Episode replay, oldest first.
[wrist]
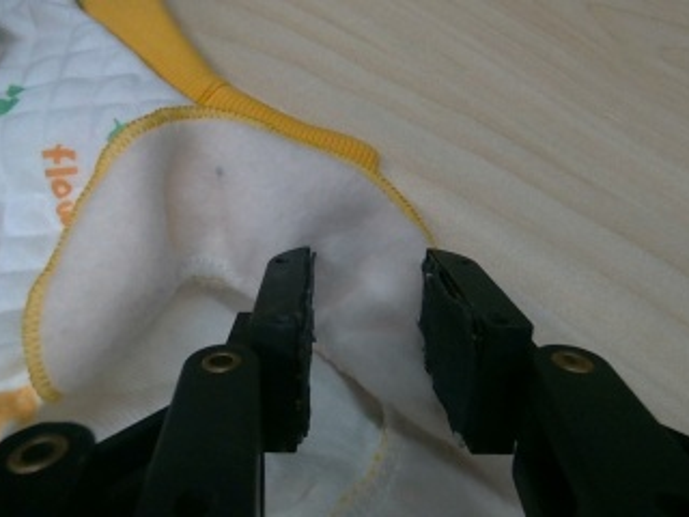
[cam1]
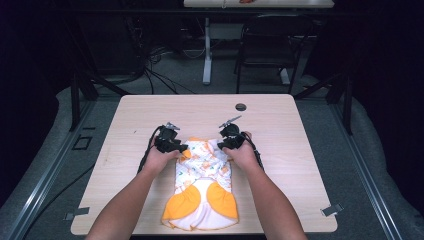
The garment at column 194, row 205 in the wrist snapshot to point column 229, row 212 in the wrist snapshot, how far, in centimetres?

0.8

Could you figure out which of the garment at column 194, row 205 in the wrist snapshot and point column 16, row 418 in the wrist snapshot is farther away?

garment at column 194, row 205 in the wrist snapshot

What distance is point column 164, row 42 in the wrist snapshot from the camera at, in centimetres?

12.5

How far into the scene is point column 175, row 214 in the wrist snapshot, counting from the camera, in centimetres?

9.9

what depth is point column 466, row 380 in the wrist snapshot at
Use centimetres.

7.8

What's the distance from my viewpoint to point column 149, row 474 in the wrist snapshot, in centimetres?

5.0

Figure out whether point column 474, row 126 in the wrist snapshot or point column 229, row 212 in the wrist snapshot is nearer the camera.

point column 229, row 212 in the wrist snapshot

